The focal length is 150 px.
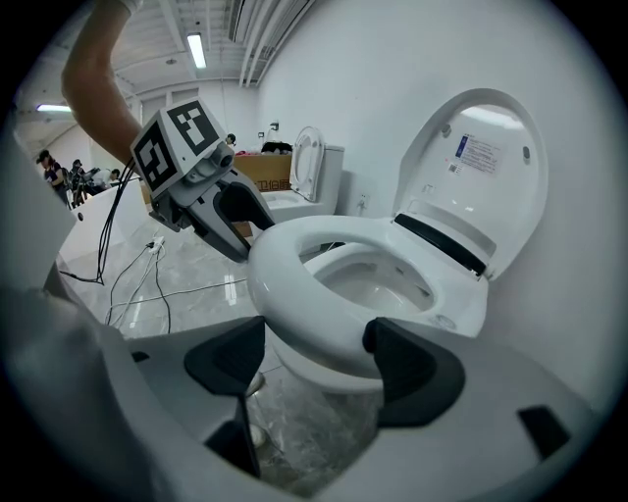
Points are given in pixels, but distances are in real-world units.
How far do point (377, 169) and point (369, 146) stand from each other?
140 millimetres

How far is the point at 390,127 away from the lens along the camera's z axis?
548mm

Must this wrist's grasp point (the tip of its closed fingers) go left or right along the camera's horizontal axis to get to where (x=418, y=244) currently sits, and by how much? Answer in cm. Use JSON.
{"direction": "right", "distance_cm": 29.1}

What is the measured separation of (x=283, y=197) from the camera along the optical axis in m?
0.942

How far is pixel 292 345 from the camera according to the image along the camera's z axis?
9.2 centimetres

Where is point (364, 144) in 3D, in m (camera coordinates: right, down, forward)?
(0.259, -0.570, 0.708)

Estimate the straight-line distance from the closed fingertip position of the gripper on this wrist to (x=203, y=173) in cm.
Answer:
17.1

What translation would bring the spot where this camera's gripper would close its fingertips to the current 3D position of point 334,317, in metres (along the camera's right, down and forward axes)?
(0.018, -0.005, -0.012)

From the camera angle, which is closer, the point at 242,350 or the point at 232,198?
the point at 242,350

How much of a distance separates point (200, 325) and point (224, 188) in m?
0.713

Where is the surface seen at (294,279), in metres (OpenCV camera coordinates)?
(-0.017, 0.024, 0.108)

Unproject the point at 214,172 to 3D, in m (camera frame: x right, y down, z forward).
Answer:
(-0.115, -0.083, 0.135)

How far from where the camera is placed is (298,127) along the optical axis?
127.0cm

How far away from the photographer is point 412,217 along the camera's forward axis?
424mm

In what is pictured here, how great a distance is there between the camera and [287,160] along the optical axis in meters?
1.002

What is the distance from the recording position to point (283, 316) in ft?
0.305

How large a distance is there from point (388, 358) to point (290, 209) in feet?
2.584

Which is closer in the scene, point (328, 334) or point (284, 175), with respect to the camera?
point (328, 334)

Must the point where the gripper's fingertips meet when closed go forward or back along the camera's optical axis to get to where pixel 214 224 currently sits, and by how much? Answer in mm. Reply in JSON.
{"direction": "forward", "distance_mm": 26}

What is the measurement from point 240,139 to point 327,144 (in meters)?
3.471

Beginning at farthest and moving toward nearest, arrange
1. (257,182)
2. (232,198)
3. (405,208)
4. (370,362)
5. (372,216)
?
(257,182)
(372,216)
(405,208)
(232,198)
(370,362)

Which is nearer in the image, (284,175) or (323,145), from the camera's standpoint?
(323,145)

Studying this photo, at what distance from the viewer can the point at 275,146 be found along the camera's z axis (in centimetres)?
97.4

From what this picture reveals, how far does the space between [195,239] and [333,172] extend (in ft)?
3.978

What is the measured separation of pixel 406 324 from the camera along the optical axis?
2.66 inches

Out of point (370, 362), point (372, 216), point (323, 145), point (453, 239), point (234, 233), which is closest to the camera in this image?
point (370, 362)

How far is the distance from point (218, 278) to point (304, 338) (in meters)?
0.897
